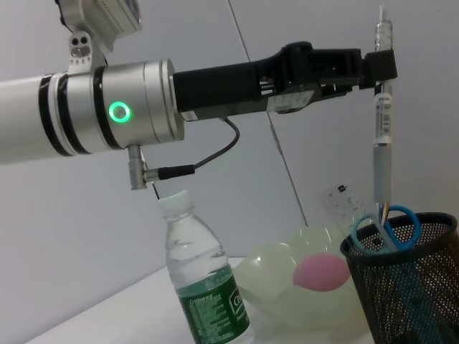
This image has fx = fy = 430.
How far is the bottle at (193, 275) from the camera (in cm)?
41.5
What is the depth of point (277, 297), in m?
0.424
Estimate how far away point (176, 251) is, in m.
0.420
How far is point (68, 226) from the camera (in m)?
0.836
